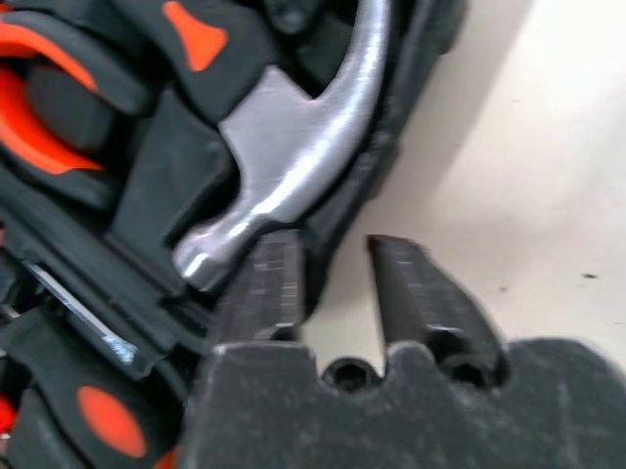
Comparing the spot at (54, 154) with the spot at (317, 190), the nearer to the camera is the spot at (317, 190).
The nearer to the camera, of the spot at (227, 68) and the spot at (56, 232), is the spot at (227, 68).
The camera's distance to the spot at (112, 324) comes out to 13 cm.
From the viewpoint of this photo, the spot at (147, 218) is 13 cm away.
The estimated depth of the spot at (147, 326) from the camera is 13 cm.
